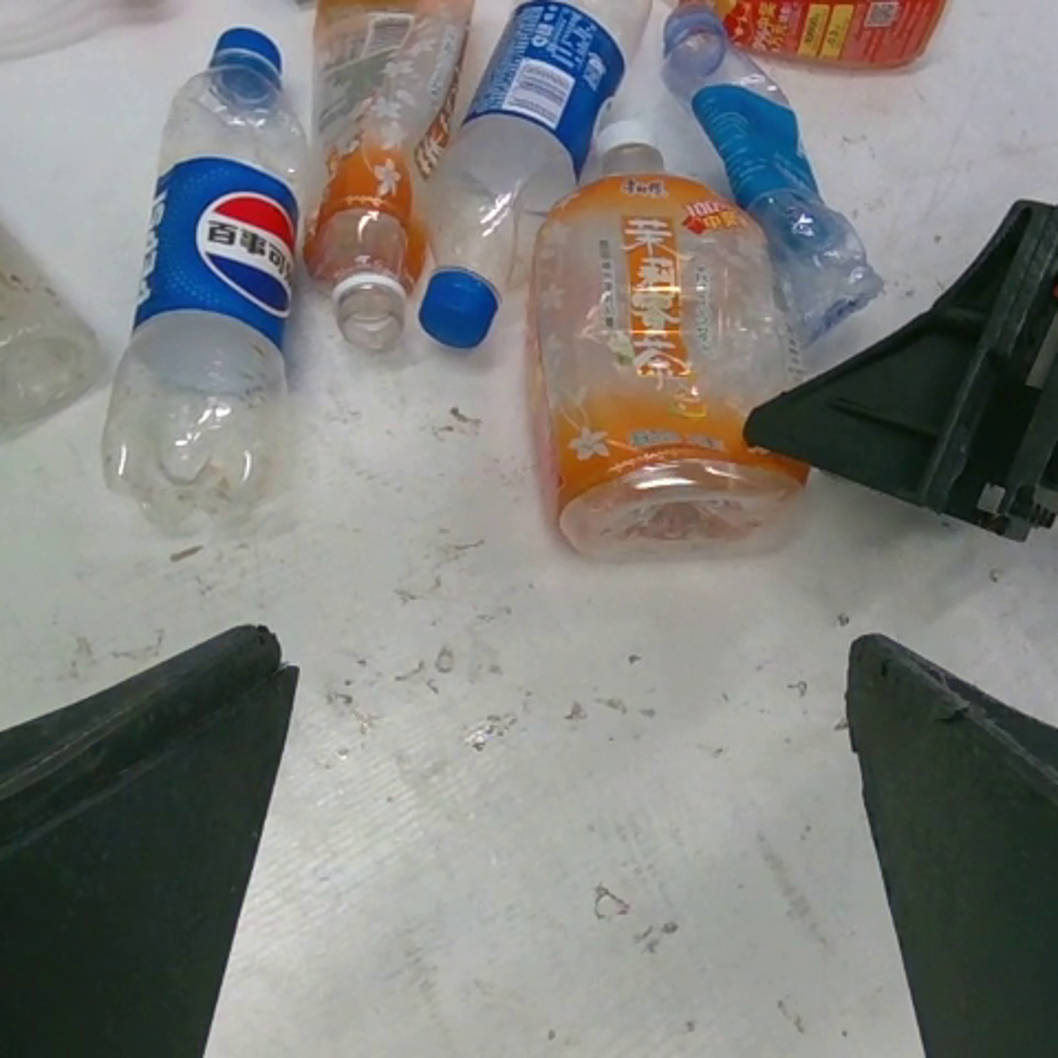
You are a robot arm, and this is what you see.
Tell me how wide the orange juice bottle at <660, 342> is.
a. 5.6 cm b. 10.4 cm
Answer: b
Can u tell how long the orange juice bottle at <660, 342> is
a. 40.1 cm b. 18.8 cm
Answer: b
